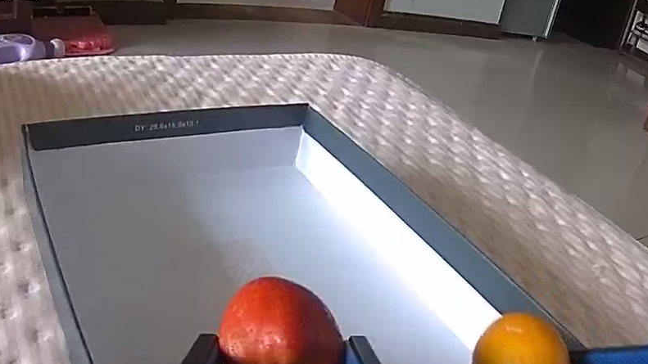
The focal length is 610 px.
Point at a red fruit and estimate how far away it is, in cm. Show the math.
Position in the image: (283, 346)
Endpoints: (219, 341), (342, 341)
Size in the image = 342 − 219 = 123 px
Actual size ≈ 3.0 cm
Depth = focal length × actual size / size in the image = 610 × 3.0 / 123 = 14.9 cm
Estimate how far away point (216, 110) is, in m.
0.345
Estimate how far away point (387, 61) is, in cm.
238.5
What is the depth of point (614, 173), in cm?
190.9
